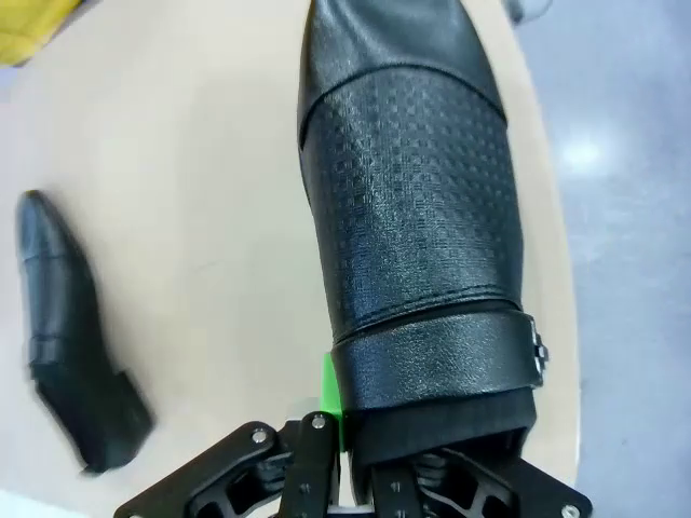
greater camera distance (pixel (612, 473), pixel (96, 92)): Pixel (612, 473)
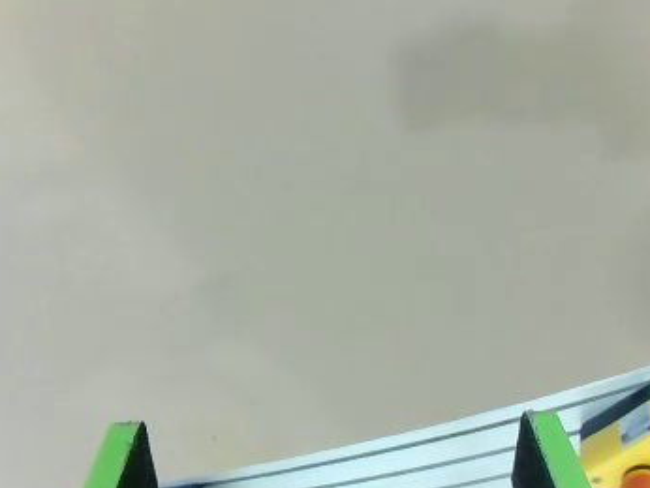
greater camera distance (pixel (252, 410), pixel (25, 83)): Pixel (252, 410)
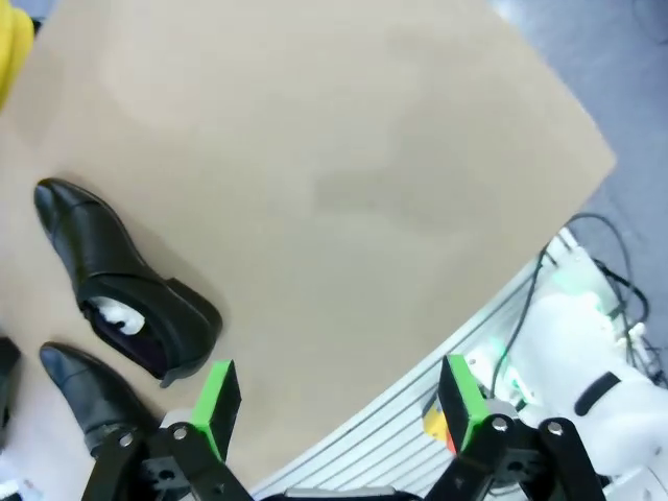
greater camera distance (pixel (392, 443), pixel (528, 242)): Pixel (392, 443)
